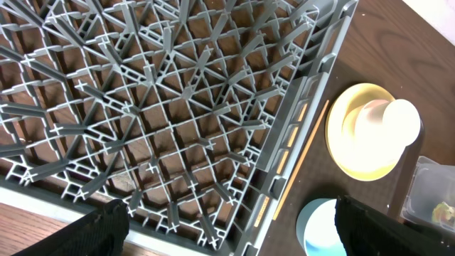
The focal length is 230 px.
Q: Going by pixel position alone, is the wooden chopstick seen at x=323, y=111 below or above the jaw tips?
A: above
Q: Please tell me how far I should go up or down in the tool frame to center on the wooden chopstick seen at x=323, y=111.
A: down by 89 mm
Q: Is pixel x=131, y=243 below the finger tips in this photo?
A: yes
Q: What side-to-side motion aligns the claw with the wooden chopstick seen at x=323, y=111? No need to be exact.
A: right by 176 mm
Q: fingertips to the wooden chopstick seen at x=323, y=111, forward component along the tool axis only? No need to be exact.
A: approx. 332 mm
